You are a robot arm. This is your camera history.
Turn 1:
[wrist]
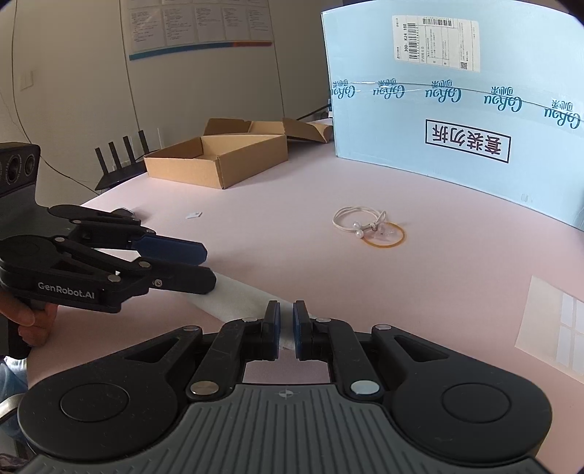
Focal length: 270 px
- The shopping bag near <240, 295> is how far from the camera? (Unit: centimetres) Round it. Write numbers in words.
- Sixteen centimetres
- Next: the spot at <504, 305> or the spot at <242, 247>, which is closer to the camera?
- The spot at <504, 305>
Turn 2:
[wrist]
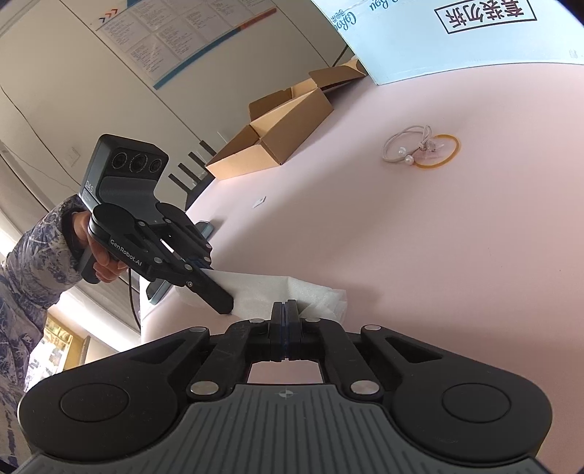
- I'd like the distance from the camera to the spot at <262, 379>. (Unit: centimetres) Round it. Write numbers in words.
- Fifteen centimetres
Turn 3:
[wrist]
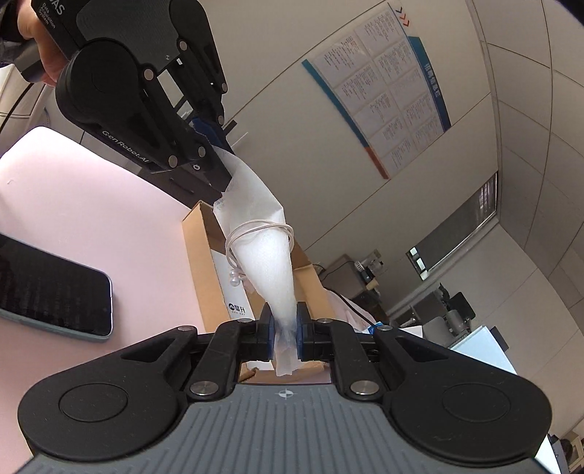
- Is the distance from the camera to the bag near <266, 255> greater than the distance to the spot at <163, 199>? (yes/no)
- No
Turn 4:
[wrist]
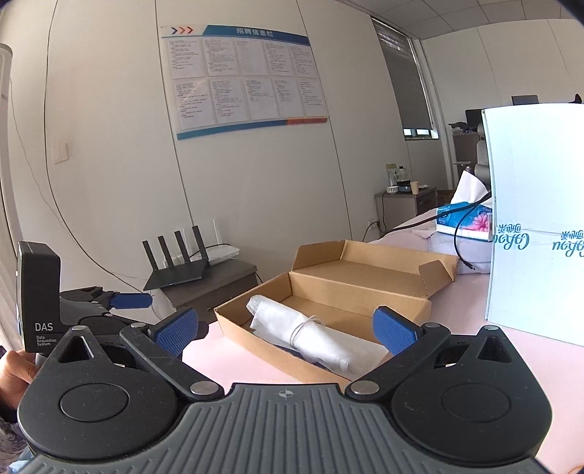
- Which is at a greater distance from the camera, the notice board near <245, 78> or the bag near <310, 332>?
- The notice board
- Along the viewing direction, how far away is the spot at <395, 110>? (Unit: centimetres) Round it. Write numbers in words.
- Two hundred forty-nine centimetres
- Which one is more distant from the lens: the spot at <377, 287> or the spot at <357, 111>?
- The spot at <357, 111>
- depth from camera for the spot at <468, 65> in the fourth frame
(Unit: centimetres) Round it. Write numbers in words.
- Two hundred forty-nine centimetres
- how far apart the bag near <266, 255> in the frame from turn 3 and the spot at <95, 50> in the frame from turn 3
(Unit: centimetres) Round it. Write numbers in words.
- Fourteen centimetres
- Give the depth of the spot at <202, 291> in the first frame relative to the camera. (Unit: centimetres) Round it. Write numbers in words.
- Sixteen centimetres
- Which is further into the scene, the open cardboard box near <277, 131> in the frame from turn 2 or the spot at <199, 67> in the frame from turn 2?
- The spot at <199, 67> in the frame from turn 2
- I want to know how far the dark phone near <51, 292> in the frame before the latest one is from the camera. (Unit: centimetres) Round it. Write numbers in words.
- Sixteen centimetres
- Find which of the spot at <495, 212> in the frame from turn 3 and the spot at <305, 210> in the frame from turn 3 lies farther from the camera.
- The spot at <495, 212> in the frame from turn 3
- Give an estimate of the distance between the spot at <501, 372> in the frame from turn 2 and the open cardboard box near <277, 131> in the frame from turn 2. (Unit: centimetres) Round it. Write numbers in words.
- Forty centimetres
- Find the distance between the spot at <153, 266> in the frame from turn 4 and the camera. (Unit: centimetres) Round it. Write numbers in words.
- One hundred twenty-two centimetres
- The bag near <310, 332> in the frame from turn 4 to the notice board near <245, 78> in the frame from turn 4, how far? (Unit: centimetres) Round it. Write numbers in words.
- One hundred sixty-nine centimetres
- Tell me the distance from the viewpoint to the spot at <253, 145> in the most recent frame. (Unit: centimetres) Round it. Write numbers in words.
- One hundred sixty centimetres
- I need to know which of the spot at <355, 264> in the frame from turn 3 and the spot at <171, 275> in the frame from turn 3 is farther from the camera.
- The spot at <355, 264> in the frame from turn 3
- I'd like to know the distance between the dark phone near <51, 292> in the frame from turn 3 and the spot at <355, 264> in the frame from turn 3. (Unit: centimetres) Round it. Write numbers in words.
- Two hundred thirty-seven centimetres
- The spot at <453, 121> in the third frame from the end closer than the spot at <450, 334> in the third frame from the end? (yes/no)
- No
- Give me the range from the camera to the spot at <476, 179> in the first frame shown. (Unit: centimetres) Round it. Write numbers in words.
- Thirty centimetres
